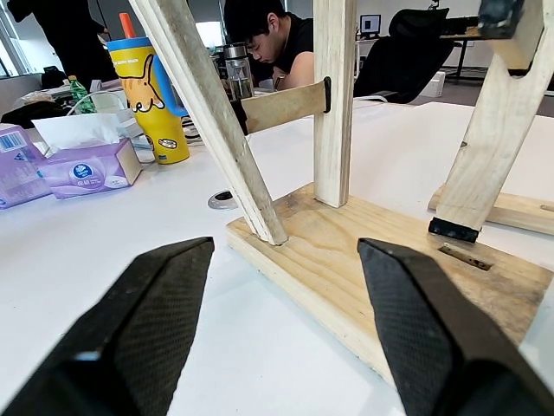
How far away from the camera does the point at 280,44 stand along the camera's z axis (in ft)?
3.278

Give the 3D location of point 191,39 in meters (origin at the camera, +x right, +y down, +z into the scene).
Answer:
(-0.051, -0.106, 0.149)

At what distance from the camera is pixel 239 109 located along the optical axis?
0.190 metres

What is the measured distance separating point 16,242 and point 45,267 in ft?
0.345

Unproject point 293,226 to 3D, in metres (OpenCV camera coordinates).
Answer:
(0.011, -0.001, 0.258)

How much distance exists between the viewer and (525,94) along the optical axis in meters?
0.147

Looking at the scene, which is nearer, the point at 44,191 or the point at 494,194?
the point at 494,194

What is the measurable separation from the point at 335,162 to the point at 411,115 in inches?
18.87

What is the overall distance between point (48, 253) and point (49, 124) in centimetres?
24.1

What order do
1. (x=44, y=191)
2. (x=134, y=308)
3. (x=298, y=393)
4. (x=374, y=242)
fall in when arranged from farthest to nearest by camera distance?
(x=44, y=191) → (x=298, y=393) → (x=374, y=242) → (x=134, y=308)

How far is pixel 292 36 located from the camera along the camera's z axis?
988 millimetres

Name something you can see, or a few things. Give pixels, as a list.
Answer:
- board (363, 277)

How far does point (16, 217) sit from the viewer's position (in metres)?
0.403

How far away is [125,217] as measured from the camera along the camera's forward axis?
36.4 cm

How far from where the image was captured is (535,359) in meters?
0.162

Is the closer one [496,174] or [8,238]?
[496,174]

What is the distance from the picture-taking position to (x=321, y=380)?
0.163 metres

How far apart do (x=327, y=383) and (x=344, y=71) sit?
0.811 ft
